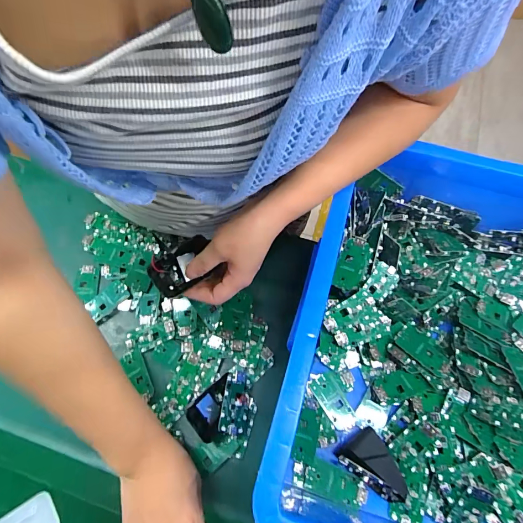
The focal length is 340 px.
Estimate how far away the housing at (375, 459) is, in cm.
34.2
